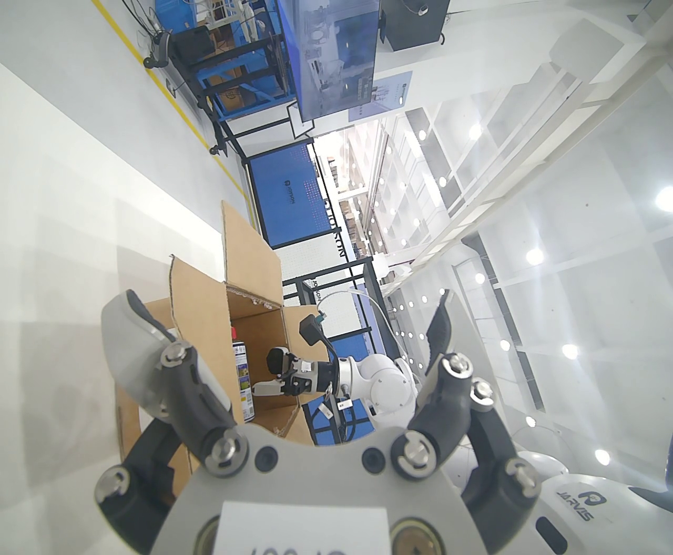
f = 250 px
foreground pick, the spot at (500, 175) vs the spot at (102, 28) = the spot at (102, 28)
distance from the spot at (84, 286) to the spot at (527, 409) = 6.25 m
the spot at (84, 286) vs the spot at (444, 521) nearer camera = the spot at (444, 521)
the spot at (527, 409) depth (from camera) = 4.41 m
